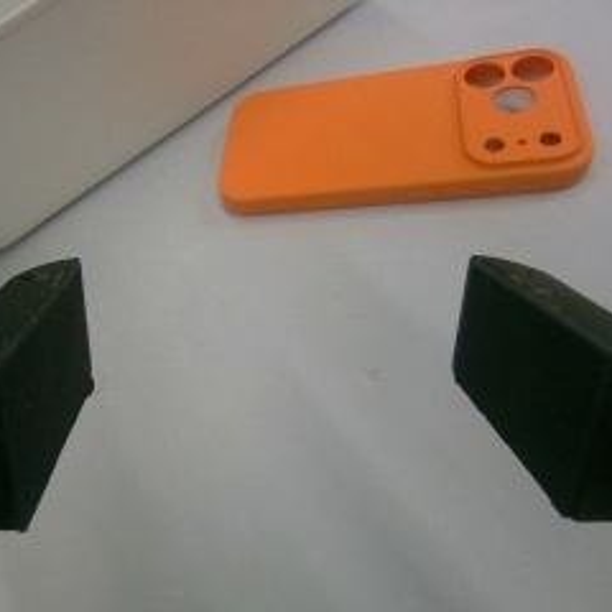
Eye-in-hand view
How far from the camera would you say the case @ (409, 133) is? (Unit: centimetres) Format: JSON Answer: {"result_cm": 24.1}
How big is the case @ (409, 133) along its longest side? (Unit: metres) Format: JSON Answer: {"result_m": 0.150}
